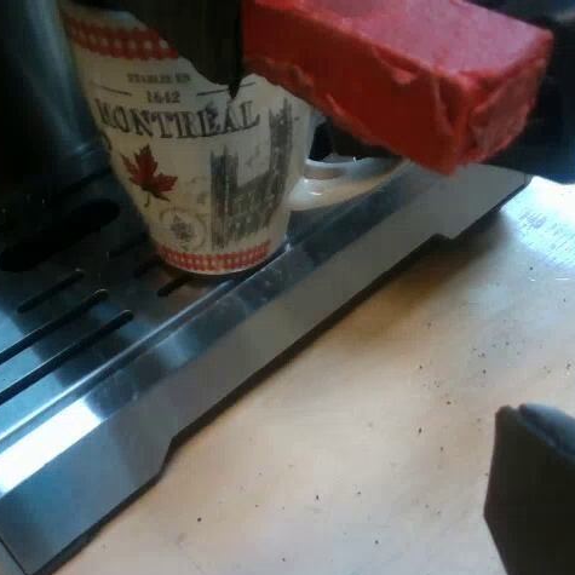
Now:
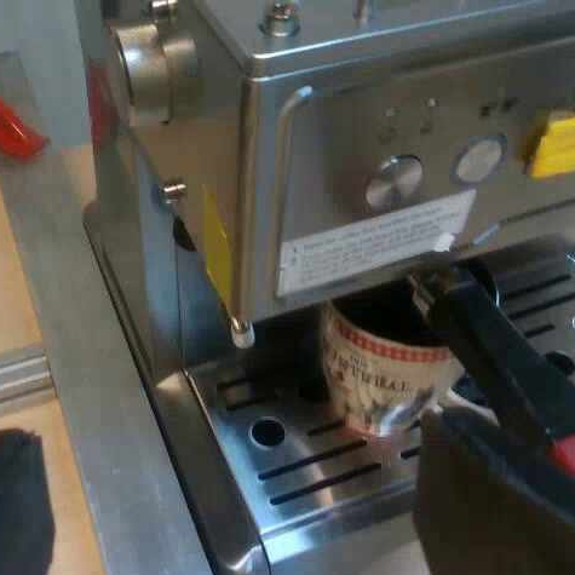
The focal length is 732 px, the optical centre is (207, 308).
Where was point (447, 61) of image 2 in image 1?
out of view
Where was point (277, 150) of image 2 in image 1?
out of view
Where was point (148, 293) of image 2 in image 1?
out of view
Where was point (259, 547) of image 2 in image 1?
out of view
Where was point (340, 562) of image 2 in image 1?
[114, 471]
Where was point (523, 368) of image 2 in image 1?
out of view
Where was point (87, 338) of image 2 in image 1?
out of view
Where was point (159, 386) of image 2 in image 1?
out of view
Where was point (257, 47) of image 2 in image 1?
out of view
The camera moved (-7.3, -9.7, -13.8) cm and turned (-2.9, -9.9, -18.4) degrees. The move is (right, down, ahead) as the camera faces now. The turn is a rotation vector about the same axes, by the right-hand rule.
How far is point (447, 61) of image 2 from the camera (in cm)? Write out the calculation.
Match in image 1: out of view, so can't triangulate
Depth: about 19.5 cm
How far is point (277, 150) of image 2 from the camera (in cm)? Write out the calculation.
Match in image 1: out of view, so can't triangulate
Depth: about 19.6 cm
